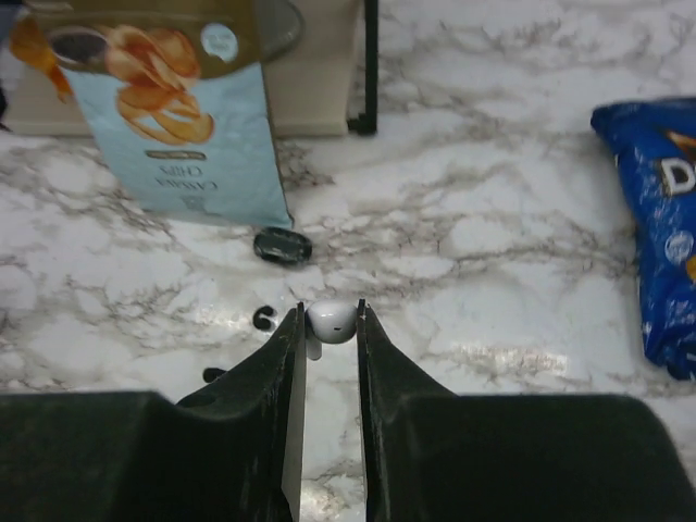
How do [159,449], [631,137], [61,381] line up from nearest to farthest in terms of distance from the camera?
[159,449]
[631,137]
[61,381]

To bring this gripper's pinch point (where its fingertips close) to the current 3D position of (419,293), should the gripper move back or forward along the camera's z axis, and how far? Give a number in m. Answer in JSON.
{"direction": "forward", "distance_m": 0.302}

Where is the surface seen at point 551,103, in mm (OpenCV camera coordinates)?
(236, -187, 497)

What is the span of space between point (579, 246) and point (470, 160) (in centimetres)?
15.0

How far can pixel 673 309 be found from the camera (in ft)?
1.259

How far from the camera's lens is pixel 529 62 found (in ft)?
1.698

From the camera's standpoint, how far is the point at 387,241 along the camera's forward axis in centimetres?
47.1

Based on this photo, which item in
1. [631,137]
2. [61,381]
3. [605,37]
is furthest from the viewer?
[605,37]

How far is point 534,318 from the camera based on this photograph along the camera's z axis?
0.429 metres

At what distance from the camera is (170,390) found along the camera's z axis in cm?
45.2

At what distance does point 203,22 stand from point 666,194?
426mm

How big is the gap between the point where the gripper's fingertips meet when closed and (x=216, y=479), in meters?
0.114

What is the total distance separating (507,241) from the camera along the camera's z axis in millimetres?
455

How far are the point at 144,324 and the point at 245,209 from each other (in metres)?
0.174

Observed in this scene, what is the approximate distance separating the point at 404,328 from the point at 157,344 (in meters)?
0.271

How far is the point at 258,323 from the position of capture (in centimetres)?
45.3

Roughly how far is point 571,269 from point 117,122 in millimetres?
469

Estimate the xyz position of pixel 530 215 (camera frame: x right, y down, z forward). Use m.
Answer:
(0.194, -0.051, 0.460)

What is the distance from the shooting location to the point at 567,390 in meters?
0.406

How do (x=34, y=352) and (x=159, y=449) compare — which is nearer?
(x=159, y=449)

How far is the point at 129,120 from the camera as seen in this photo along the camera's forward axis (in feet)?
1.290

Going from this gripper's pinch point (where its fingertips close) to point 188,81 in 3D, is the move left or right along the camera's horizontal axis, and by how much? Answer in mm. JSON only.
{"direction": "left", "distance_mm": 132}

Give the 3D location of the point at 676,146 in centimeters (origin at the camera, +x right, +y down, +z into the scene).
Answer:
(30.9, -11.1, 39.9)

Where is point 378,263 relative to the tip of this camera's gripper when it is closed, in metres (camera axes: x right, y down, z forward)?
(0.037, -0.019, 0.316)

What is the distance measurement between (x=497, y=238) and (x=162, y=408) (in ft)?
1.505

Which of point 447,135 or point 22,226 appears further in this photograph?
point 22,226

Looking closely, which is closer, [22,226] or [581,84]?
[581,84]
